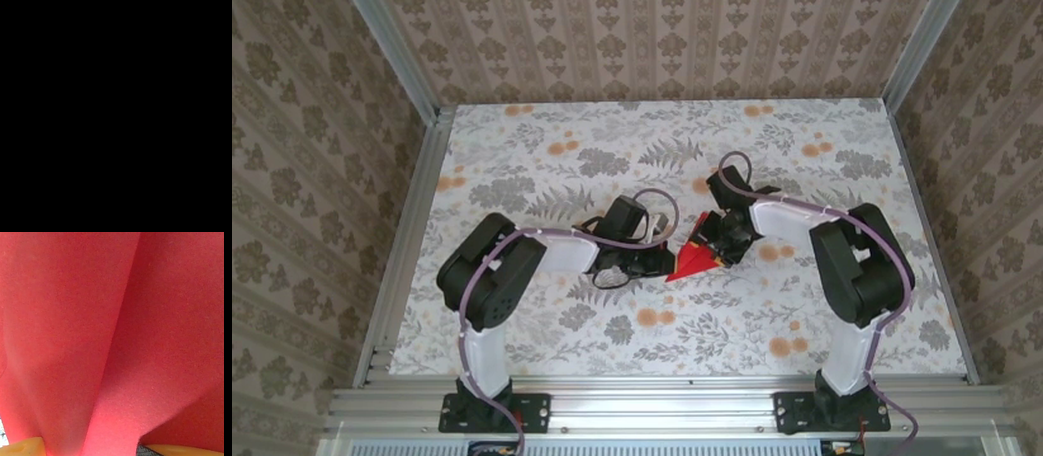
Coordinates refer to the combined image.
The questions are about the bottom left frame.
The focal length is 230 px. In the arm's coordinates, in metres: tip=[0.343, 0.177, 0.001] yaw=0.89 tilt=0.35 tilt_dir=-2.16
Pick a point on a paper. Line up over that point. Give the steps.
Paper: pixel (113, 326)
Spot straight below the gripper: (100, 445)
Offset right in the image ≈ 0.004 m
Offset up in the image ≈ 0.052 m
Image right, in the arm's axes = (cos(yaw), sin(yaw)) = (cos(0.89), sin(0.89)) = (0.629, 0.777)
Image up, in the arm's axes = (-sin(yaw), cos(yaw)) = (-0.777, 0.629)
Move = offset right * image right + offset up * image up = 0.004 * (0.629, 0.777) + 0.052 * (-0.777, 0.629) = (-0.038, 0.036) m
New position = tip + move = (0.343, 0.177) + (-0.038, 0.036) = (0.305, 0.213) m
Length of the move = sqrt((-0.038)^2 + 0.036^2) = 0.052 m
Already lined up (within 0.02 m)? 0.052 >= 0.02, so no
